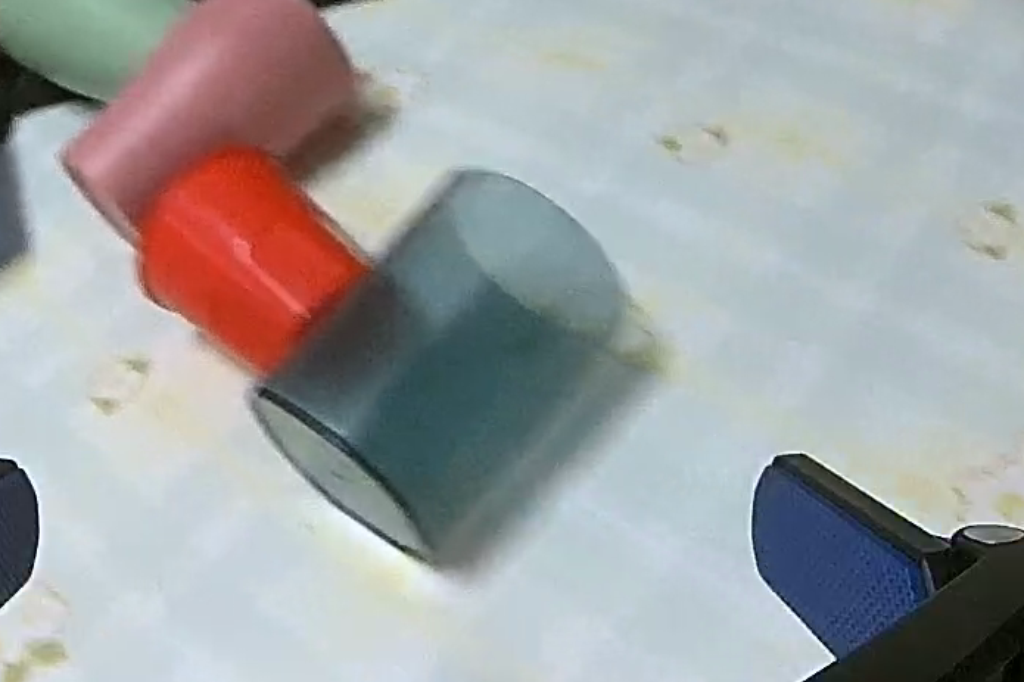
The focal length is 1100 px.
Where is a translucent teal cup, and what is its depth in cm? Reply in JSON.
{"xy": [448, 366], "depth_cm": 28.0}
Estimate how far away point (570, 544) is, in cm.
29.4
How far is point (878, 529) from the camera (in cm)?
9.9
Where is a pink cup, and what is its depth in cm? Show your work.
Position in the image: (212, 100)
Edge pixels: (103, 215), (325, 21)
Span in pixels = √((325 − 103)² + (215 − 21)²) = 295 px
True span ≈ 10.8 cm
Distance = focal length × true span / span in pixels = 1100 × 10.8 / 295 = 40.3 cm
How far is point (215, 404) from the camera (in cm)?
35.9
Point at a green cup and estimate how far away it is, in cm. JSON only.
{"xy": [72, 12], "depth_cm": 45.9}
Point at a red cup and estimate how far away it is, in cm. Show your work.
Position in the image: (249, 255)
Edge pixels: (184, 317), (306, 195)
Span in pixels = √((306 − 184)² + (317 − 195)²) = 173 px
True span ≈ 5.5 cm
Distance = focal length × true span / span in pixels = 1100 × 5.5 / 173 = 35.0 cm
